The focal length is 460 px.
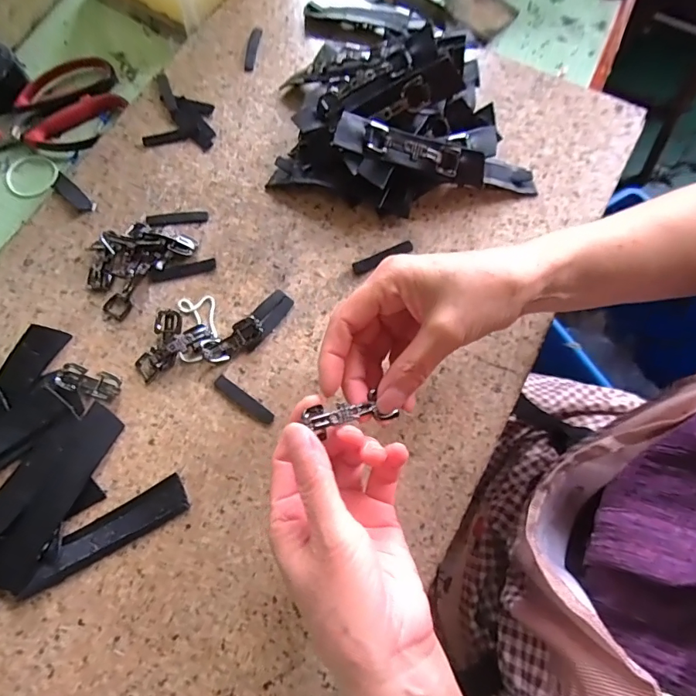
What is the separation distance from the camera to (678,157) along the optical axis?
1.35 metres

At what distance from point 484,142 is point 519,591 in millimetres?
316

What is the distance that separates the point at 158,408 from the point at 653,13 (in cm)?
157.3

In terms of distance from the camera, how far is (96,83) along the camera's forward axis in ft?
1.40

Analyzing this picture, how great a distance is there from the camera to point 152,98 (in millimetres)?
394

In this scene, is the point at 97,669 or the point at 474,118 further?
the point at 474,118

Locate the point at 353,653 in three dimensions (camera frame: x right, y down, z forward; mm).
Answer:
(2, 126, 188)

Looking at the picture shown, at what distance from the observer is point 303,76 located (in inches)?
14.89

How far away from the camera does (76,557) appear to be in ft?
0.92

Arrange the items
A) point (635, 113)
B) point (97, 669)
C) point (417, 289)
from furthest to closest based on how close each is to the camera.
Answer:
point (635, 113), point (97, 669), point (417, 289)

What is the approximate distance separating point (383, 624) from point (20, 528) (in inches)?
9.20

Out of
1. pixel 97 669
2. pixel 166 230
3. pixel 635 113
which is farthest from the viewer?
pixel 635 113

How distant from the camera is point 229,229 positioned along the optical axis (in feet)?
1.16

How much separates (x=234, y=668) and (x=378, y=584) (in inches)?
5.08

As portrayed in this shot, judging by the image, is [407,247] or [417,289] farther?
[407,247]

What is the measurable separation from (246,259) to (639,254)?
26.1 cm

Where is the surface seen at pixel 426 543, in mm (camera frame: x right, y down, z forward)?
(49, 121, 282)

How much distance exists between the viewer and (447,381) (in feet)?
1.02

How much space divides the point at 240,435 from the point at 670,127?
1.54 metres

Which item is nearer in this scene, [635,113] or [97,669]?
[97,669]

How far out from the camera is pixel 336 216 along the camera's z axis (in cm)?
35.3

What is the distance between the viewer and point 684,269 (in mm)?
290

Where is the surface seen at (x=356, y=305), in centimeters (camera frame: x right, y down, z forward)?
(0.4, -2.3, 24.3)
